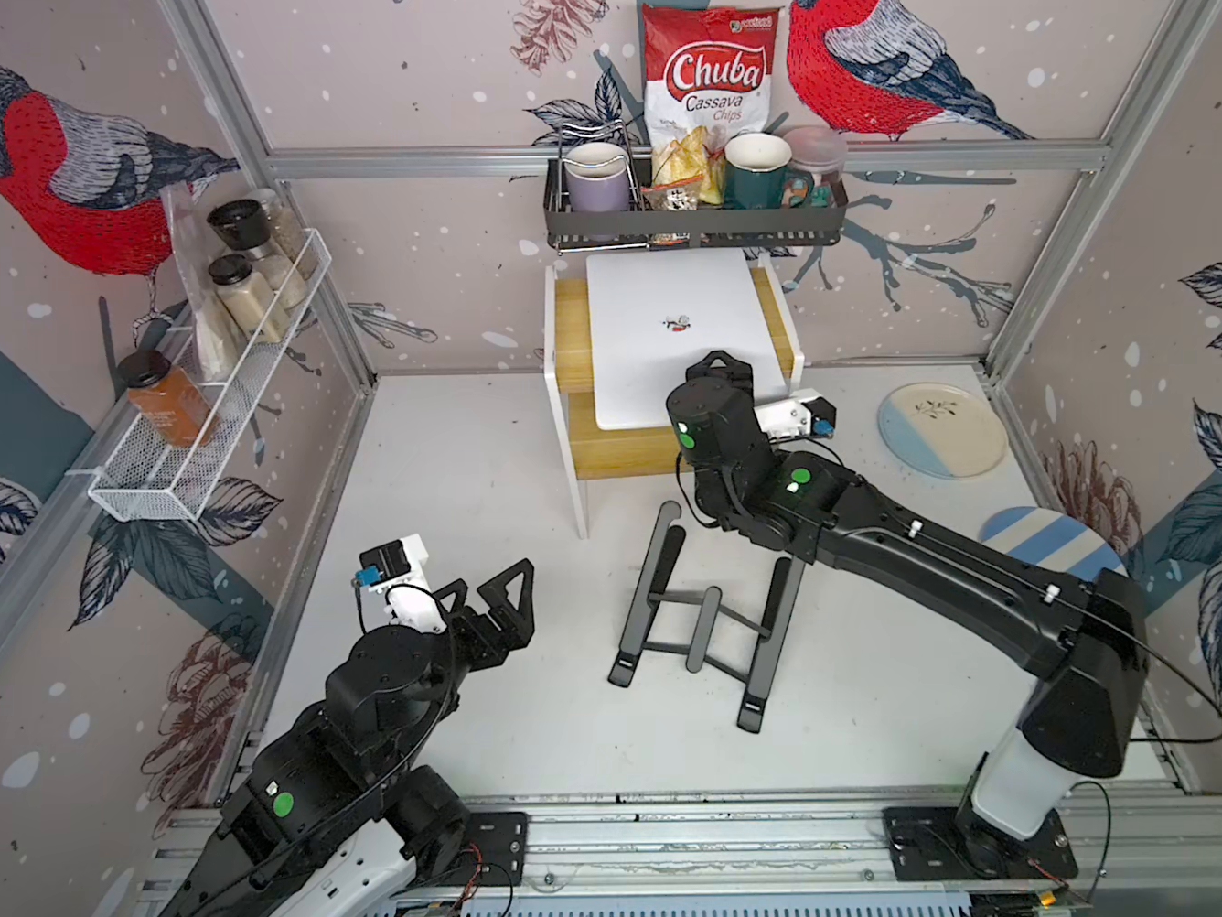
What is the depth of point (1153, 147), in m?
0.905
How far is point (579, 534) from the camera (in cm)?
99.8
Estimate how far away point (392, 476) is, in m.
1.087
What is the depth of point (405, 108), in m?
0.913
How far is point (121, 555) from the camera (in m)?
0.714
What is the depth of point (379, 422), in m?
1.190
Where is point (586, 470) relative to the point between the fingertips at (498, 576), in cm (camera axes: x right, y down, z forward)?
7.3, -9.5, 20.4
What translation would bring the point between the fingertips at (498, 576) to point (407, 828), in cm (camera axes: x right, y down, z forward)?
-7.5, 22.9, -5.2
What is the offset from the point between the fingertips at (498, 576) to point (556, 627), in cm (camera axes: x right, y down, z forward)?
3.0, 12.1, 22.4
